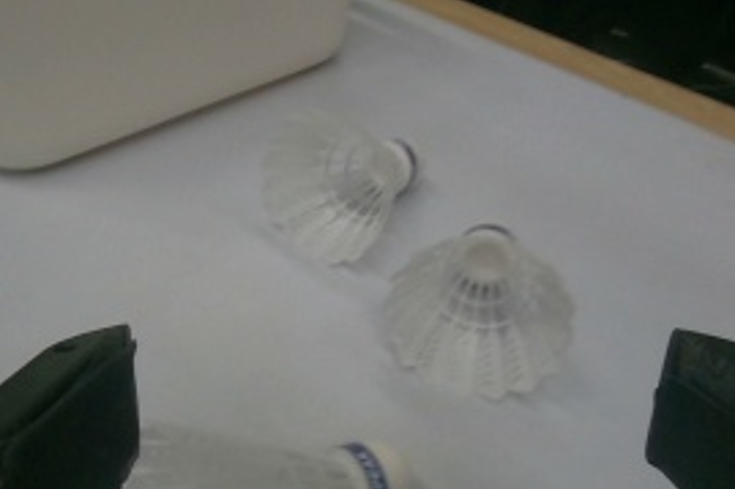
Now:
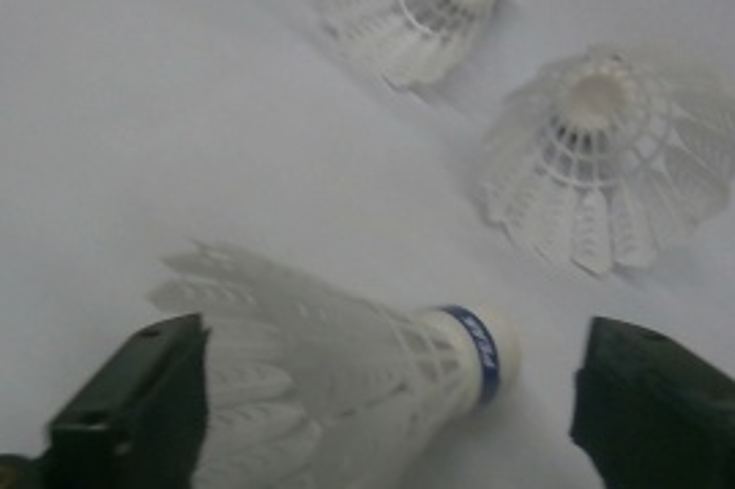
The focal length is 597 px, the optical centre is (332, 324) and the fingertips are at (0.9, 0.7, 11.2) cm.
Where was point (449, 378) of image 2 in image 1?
out of view
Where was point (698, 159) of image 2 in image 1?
[553, 305]
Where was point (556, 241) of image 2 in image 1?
[460, 377]
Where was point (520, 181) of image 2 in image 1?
[428, 330]
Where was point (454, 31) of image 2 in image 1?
[376, 214]
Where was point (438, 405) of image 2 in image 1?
out of view
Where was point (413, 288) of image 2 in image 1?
[341, 426]
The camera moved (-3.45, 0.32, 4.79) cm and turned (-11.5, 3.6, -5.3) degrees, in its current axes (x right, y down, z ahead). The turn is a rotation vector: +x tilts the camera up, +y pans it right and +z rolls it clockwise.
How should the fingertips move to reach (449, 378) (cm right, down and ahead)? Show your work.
In image 1: out of view, so can't triangulate
Depth by eye ≈ 10.1 cm
Right of the camera = (x - centre x) × depth / focal length = (449 - 332) × 10.1 / 597 = 2.0 cm
Down from the camera = (y - centre y) × depth / focal length = (378 - 324) × 10.1 / 597 = 0.9 cm
Offset = (right, down, depth) - fingertips = (2.0, 0.9, 10.1) - (0.9, 0.7, 11.2) = (1.1, 0.2, -1.1) cm
Between the fingers? yes
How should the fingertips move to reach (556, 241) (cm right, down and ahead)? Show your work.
In image 1: (460, 377)
Lens distortion: small
With the camera's turn undone = (460, 377) rotated by (11.5, -3.6, 5.3) degrees = (421, 267)
Disparity in x = 421 - 556 = -135 px
Pixels from centre = 421 - 332 = 89 px
Depth = (focal length × move right - pixels from centre × move ahead) / disparity = (597 × (-3.45) - 89 × 4.79) / (-135) = (-2059.65 - 426.31) / (-135) = -2485.96 / (-135) = 18.4 cm
Right of the camera = (x - centre x) × depth / focal length = (556 - 332) × 18.4 / 597 = 6.9 cm
Down from the camera = (y - centre y) × depth / focal length = (241 - 324) × 18.4 / 597 = -2.6 cm
Offset = (right, down, depth) - fingertips = (6.9, -2.6, 18.4) - (0.9, 0.7, 11.2) = (6.0, -3.3, 7.2) cm
Between the fingers? no
